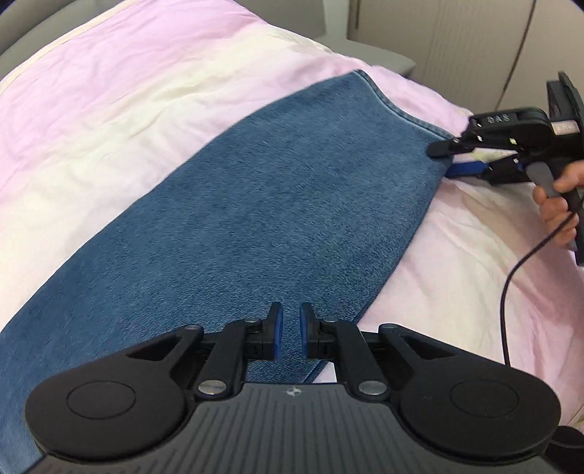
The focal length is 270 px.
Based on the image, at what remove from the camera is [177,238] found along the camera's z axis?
22.1cm

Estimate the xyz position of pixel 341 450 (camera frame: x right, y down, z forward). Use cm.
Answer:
(0.9, 4.0, 4.0)

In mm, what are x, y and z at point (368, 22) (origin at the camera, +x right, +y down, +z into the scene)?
(428, -1261, 1115)

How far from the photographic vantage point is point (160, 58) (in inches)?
16.68

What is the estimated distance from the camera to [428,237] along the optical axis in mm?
215

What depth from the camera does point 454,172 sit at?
0.806 feet

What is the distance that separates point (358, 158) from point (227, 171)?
13.3cm

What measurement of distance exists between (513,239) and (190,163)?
344mm

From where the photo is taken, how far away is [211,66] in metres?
0.404

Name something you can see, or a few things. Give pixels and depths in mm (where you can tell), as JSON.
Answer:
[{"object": "black cable", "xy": [503, 295]}, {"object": "pink bedspread", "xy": [127, 91], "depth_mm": 378}]

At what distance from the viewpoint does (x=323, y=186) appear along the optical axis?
24.2cm

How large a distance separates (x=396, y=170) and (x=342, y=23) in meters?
1.480

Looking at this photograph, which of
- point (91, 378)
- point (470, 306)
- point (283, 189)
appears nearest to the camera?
point (91, 378)

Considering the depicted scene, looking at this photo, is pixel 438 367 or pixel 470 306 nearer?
pixel 438 367

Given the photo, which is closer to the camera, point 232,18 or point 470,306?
point 470,306

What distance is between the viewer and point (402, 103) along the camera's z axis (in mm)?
315

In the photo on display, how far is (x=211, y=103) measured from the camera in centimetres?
33.4

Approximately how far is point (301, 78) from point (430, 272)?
0.321 m
